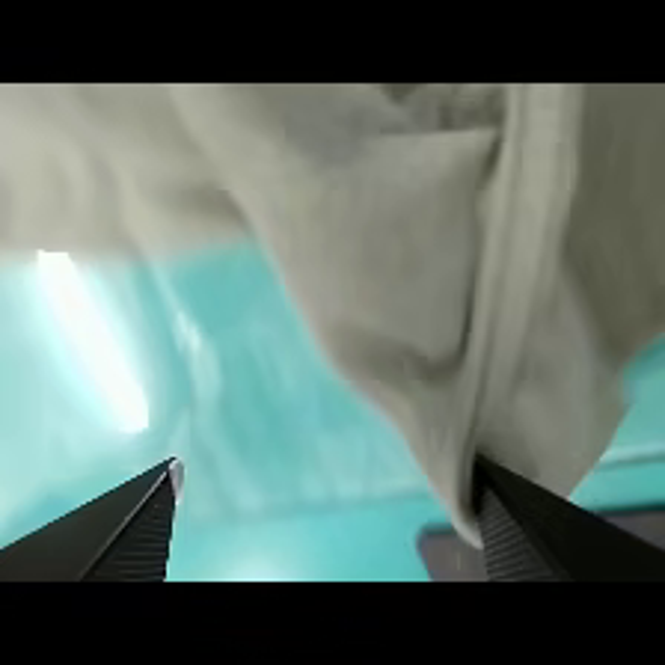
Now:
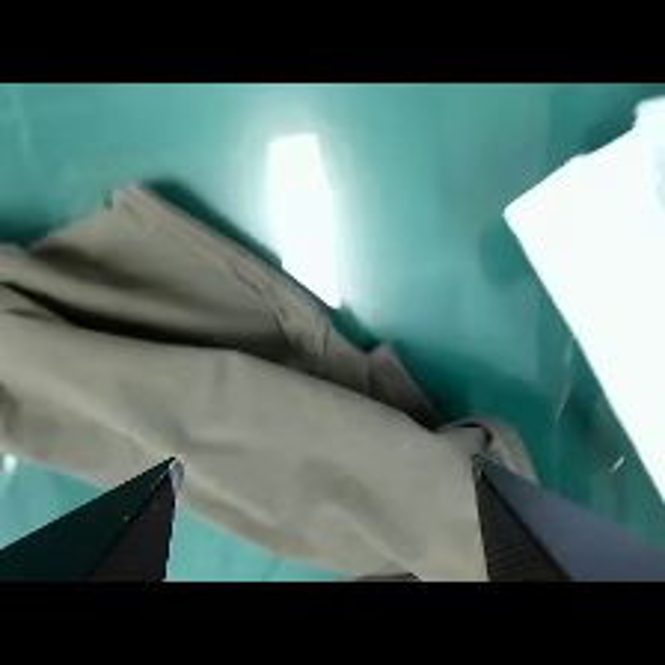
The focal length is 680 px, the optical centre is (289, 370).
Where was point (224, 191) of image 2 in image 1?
out of view
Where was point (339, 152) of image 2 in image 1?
out of view
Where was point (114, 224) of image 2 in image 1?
out of view
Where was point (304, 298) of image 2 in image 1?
out of view
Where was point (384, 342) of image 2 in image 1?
out of view
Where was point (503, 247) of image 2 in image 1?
out of view
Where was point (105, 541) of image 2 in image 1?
on the gripper
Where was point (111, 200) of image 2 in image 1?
out of view
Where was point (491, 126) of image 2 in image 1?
out of view
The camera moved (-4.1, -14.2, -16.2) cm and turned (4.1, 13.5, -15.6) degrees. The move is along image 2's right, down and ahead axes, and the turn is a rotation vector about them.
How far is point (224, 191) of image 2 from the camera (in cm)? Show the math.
Match in image 1: out of view, so can't triangulate
Depth ≈ 38.9 cm
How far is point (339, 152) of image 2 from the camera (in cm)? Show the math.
Match in image 1: out of view, so can't triangulate
Depth ≈ 36.1 cm
